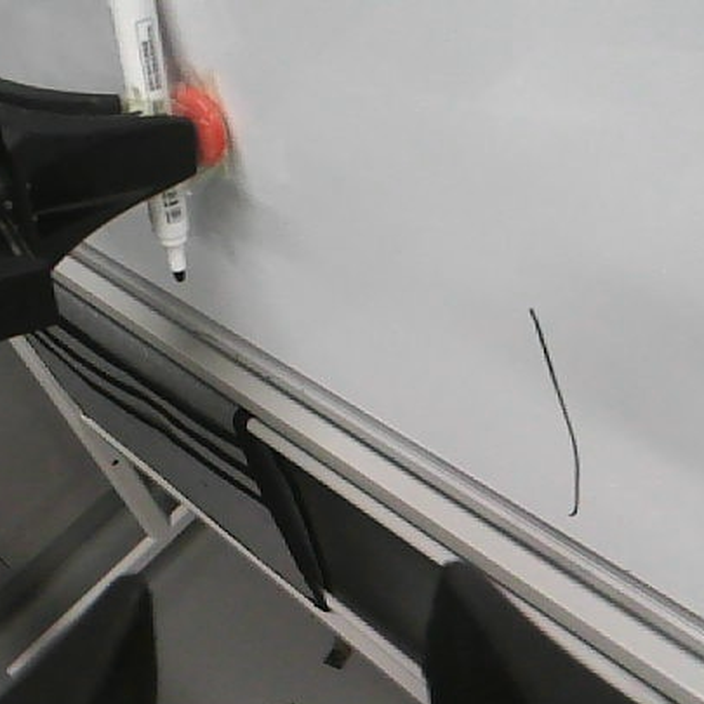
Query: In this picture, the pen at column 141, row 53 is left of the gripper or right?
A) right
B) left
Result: B
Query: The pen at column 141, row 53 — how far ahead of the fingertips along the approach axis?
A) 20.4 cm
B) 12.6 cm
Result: A
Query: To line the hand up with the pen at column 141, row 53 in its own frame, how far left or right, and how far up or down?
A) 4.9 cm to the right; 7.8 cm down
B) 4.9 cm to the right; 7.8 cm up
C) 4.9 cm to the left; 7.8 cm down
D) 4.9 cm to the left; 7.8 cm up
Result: D
